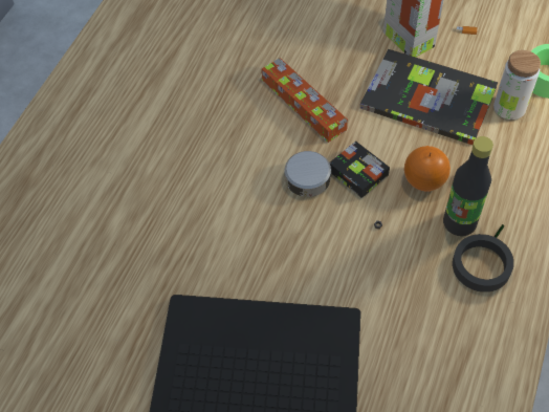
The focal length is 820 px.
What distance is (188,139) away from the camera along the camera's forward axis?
1.589 metres

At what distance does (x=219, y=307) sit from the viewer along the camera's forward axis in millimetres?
1381

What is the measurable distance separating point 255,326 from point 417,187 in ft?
1.276

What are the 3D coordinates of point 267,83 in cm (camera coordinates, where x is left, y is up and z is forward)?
(1.4, 24.7, 165.0)

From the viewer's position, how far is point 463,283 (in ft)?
4.596

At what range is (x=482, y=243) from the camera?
143.2 centimetres

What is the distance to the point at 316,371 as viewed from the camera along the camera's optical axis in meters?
1.315

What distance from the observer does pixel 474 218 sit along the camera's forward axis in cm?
140.9

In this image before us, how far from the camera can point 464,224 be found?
4.668 feet

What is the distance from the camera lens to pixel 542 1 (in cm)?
176.2

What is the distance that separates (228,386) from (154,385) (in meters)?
0.119

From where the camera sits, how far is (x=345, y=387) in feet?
4.265

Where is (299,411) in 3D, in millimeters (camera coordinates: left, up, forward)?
(-38, -318, 1280)

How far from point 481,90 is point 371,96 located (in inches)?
8.53

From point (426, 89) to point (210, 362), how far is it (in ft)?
2.274

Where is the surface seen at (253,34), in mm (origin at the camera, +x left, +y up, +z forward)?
(46, 365, 1736)
